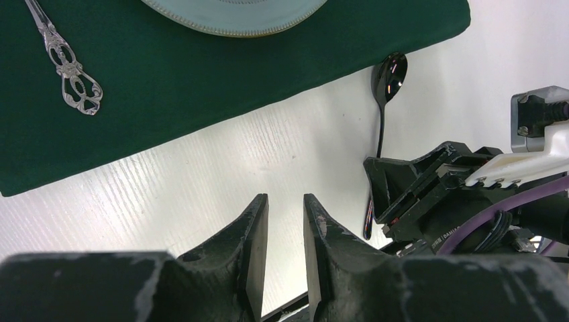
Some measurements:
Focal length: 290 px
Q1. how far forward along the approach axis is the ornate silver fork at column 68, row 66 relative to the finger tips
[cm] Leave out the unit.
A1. 10.7

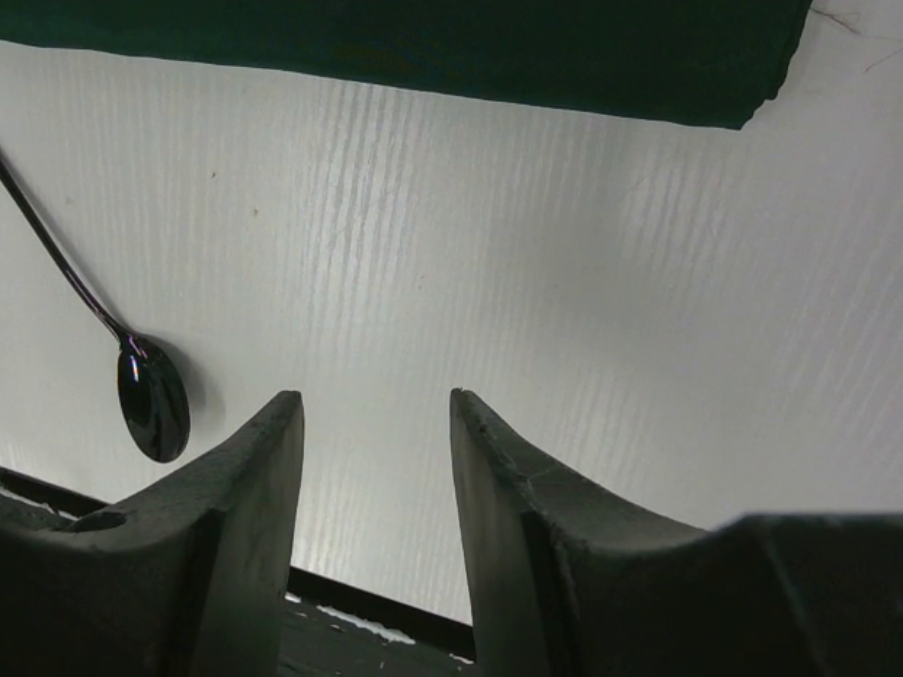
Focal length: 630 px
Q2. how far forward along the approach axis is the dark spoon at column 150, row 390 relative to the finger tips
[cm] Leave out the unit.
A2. 6.3

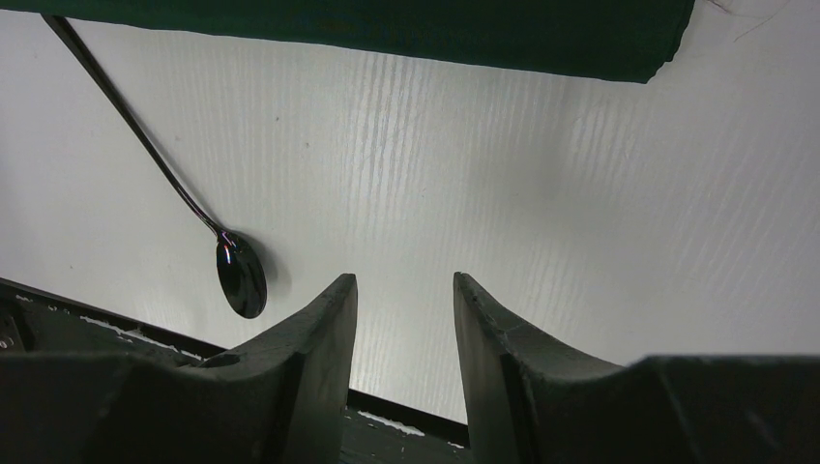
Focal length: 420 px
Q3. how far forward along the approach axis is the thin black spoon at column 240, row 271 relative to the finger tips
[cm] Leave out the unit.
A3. 5.9

